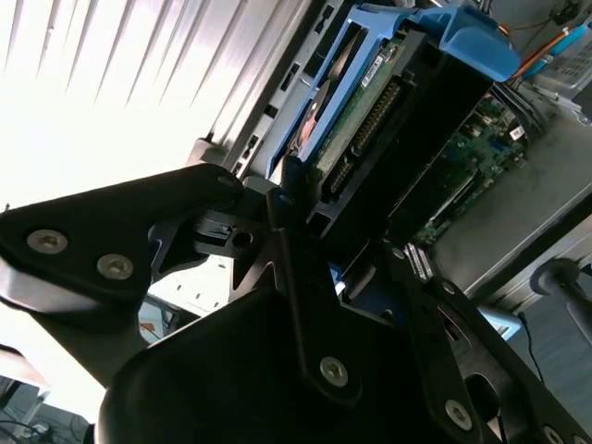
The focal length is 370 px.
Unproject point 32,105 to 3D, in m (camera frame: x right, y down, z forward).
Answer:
(-0.380, -0.165, 0.524)

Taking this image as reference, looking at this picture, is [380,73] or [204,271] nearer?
[380,73]

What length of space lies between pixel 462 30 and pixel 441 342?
7.9cm

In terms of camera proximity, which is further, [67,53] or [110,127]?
[110,127]

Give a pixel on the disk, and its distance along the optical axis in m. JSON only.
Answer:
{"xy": [370, 103], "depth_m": 0.118}

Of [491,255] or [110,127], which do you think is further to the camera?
[110,127]

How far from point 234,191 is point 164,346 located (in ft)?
0.186

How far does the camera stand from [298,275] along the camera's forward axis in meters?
0.086

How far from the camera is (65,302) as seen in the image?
67mm

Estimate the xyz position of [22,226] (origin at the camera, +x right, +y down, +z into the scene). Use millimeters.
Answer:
(-53, 1, 70)

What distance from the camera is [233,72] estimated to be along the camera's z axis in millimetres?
488

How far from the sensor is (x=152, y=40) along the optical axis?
18.54 inches

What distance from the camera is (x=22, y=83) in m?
0.507

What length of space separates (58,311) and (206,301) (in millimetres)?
676

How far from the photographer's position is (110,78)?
0.498 metres

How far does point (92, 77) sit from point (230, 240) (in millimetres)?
509

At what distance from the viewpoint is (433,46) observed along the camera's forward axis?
0.335ft

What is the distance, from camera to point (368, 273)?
0.121 meters
